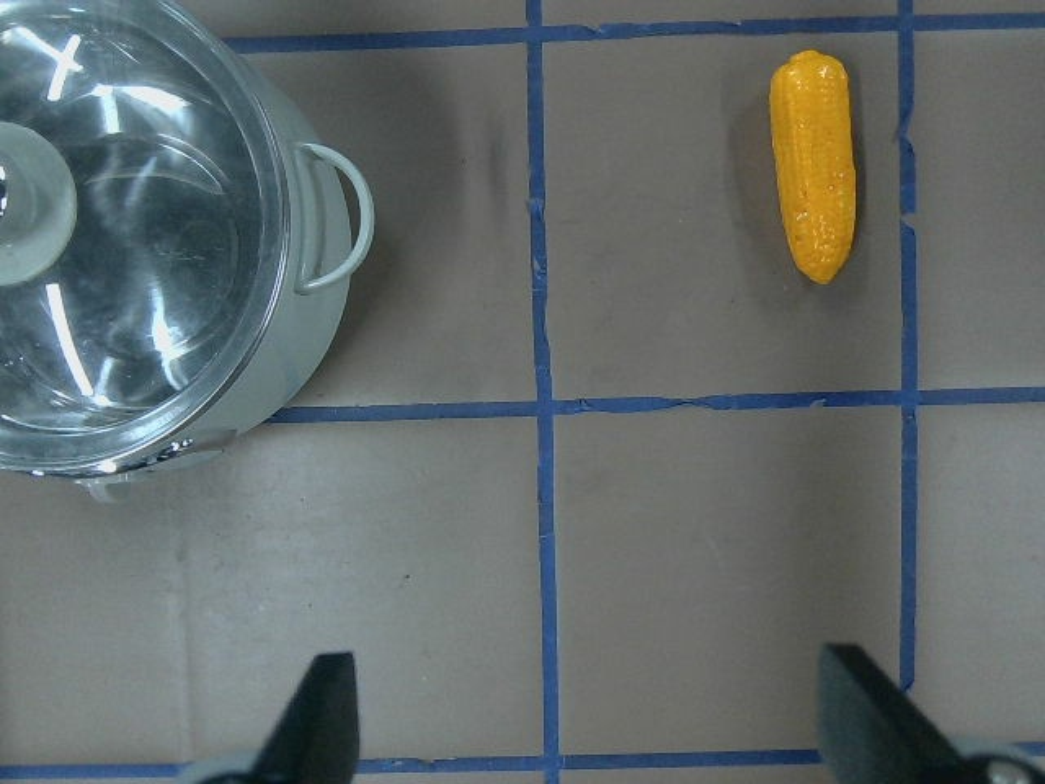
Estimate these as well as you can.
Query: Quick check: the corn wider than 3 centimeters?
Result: yes
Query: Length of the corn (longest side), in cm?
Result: 13.8
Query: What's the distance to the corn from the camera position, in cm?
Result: 44.7
